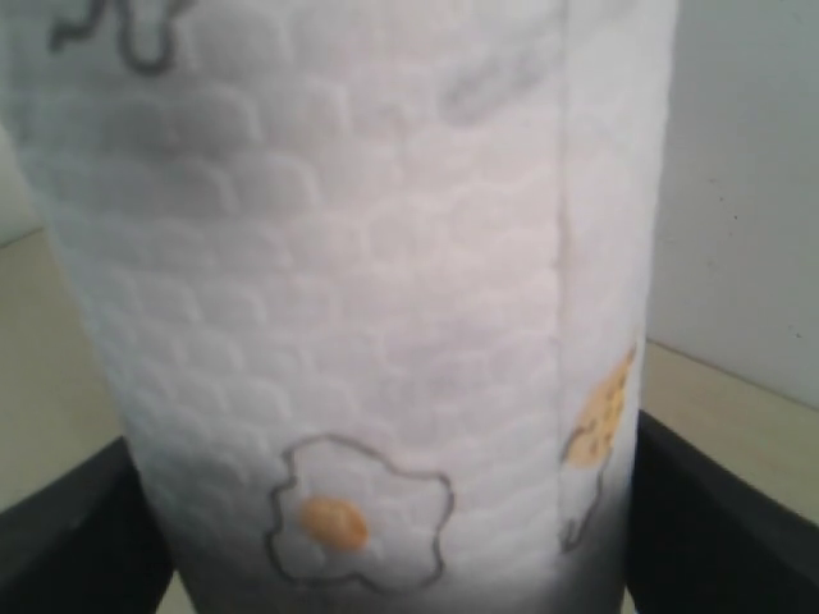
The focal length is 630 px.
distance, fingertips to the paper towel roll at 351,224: 76 millimetres
